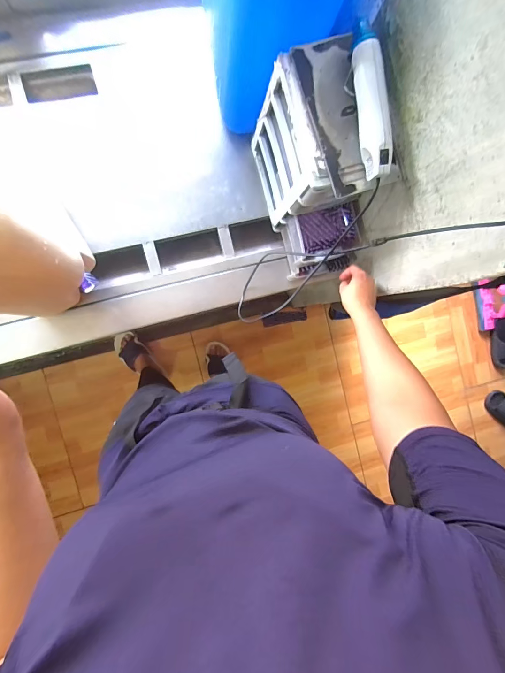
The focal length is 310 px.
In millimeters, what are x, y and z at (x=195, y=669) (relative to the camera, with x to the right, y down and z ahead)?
(-28, 162, 153)

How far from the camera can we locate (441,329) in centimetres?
143.7

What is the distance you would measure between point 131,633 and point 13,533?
0.750ft

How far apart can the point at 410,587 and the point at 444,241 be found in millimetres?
470

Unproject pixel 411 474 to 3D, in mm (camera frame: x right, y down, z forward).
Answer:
(139, 121, 275)

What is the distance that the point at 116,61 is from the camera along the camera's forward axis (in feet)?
2.281

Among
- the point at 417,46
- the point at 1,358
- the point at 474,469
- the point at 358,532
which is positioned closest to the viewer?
the point at 358,532

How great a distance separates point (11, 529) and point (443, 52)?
2.413ft

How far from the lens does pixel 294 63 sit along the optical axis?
486mm

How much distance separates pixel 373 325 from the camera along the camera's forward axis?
52.8 centimetres

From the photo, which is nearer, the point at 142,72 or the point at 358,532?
the point at 358,532

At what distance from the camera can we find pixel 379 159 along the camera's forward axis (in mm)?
475

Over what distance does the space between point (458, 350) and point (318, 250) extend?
1.174 metres

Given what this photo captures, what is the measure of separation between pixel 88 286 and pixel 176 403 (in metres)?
0.339

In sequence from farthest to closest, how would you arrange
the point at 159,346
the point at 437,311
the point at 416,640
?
the point at 437,311
the point at 159,346
the point at 416,640

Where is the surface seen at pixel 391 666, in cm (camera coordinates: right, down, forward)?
(6.1, 14.6, 14.0)

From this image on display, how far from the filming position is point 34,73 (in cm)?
66.1

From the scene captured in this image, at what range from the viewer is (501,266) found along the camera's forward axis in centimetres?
40.5

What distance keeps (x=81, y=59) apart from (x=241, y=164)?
0.398 metres

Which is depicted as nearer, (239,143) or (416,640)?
(416,640)

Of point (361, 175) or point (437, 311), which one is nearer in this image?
point (361, 175)

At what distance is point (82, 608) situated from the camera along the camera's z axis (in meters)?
0.182

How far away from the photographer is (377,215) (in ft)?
2.061
